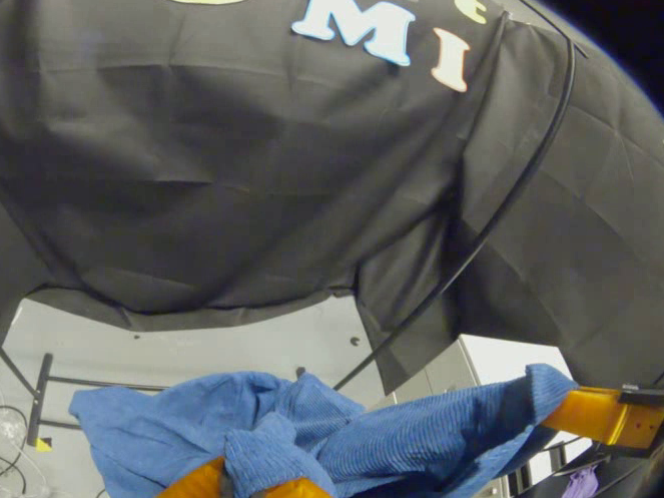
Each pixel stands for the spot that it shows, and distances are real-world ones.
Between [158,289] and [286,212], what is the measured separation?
49.9 centimetres

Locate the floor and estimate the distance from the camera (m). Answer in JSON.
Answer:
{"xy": [153, 351], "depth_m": 0.857}

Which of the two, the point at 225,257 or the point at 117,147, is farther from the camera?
the point at 225,257

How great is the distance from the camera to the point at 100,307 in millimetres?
874

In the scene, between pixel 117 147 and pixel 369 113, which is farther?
pixel 369 113

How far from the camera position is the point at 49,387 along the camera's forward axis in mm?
585

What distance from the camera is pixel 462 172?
107.4 cm

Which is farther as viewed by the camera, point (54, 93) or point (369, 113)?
point (369, 113)

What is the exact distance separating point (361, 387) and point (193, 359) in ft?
2.02

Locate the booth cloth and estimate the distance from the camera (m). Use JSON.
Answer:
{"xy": [193, 180], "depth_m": 0.751}

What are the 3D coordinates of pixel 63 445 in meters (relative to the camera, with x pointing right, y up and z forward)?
(-0.689, -0.600, 0.470)

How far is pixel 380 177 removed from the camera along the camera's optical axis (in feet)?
3.12

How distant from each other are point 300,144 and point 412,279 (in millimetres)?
761

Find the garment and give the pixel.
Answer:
(374, 441)

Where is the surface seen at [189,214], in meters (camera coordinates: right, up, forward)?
(-0.379, 0.115, 0.806)

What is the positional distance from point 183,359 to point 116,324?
278mm

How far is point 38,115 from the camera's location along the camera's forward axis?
0.46m

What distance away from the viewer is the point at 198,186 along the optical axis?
766mm

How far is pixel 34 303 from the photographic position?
0.76 metres

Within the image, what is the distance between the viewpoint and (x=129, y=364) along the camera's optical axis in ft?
2.57
